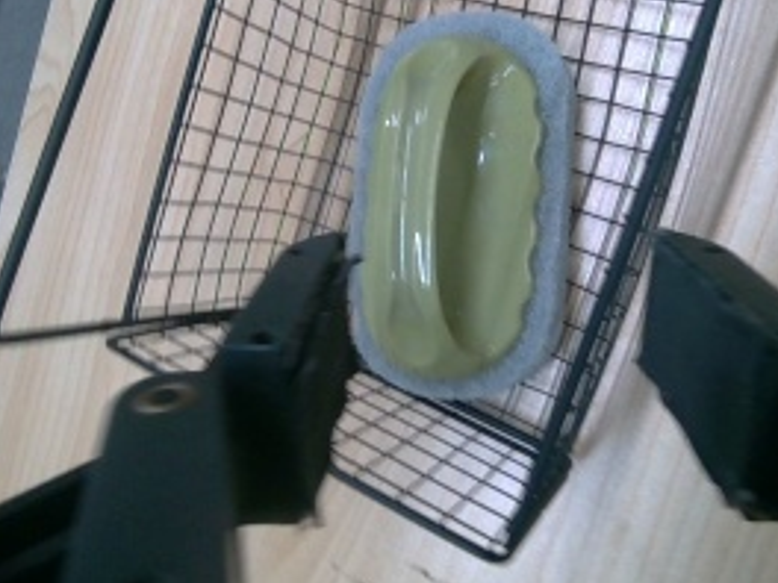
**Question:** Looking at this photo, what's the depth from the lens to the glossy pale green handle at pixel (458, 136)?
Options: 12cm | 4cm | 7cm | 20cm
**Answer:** 20cm

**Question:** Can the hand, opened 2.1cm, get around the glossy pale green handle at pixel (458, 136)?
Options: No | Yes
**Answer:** No

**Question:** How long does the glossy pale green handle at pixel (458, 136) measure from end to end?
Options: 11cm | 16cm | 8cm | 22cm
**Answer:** 11cm

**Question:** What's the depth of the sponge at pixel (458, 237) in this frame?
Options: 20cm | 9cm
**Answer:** 20cm

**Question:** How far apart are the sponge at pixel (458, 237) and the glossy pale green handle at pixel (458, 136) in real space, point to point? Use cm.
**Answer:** 3cm

